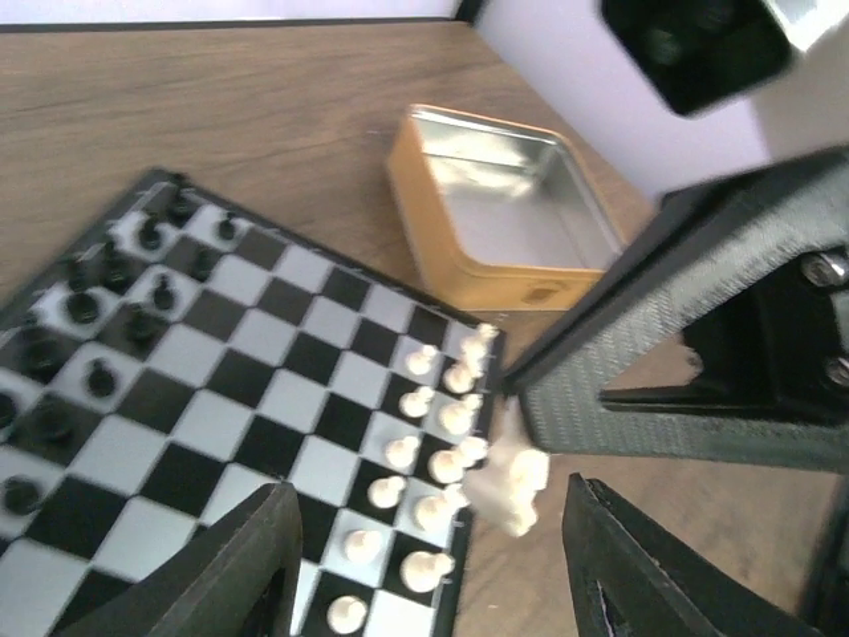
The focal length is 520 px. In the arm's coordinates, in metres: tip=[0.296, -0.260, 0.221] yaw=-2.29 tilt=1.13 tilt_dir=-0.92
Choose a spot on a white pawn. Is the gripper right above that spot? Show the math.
White pawn: pixel (346, 613)
Going straight down, the gripper lands at: (275, 635)
Gap right in the image: about 0.032 m
Gap up in the image: about 0.009 m
Image right, in the arm's axes = (cos(yaw), sin(yaw)) = (cos(-2.29), sin(-2.29)) = (-0.659, -0.752)
Image up, in the arm's axes = (-sin(yaw), cos(yaw)) = (0.752, -0.659)
Move = gap right * image right + gap up * image up = 0.032 * (-0.659, -0.752) + 0.009 * (0.752, -0.659) = (-0.014, -0.030) m
New position = tip + move = (0.296, -0.260) + (-0.014, -0.030) = (0.282, -0.290) m
Distance to move = sqrt((-0.014)^2 + (-0.030)^2) = 0.033 m
Lined up (within 0.02 m)? 0.033 >= 0.02, so no
